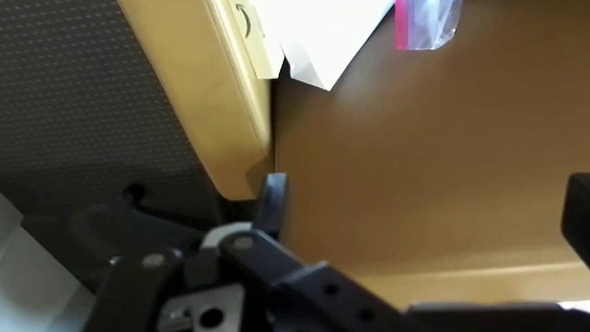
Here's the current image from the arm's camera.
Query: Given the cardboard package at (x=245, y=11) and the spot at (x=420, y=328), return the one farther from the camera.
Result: the cardboard package at (x=245, y=11)
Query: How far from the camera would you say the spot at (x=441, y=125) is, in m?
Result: 0.596 m
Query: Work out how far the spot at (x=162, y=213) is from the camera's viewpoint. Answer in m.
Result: 1.913 m
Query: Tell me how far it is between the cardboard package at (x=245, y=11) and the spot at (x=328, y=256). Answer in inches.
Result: 11.6 in
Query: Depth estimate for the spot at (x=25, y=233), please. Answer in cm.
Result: 209.1 cm
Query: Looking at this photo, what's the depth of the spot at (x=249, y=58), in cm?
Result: 58.4 cm
